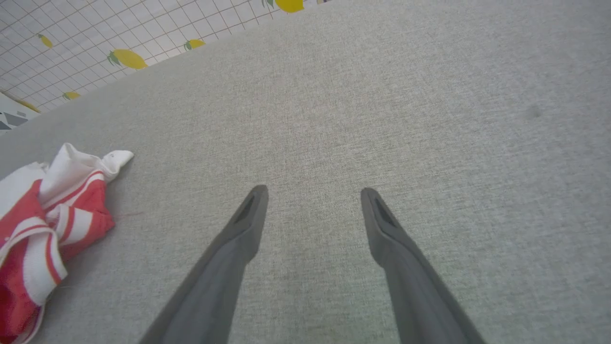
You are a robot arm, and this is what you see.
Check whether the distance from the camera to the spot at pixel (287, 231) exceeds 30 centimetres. No
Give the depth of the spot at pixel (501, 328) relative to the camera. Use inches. Estimated at 3.8 inches.
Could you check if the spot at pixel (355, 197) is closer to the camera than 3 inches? No
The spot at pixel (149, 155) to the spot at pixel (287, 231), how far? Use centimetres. roughly 15.5 centimetres
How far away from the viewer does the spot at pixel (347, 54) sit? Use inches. 8.2 inches.
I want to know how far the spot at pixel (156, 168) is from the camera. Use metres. Depth: 0.198 metres.
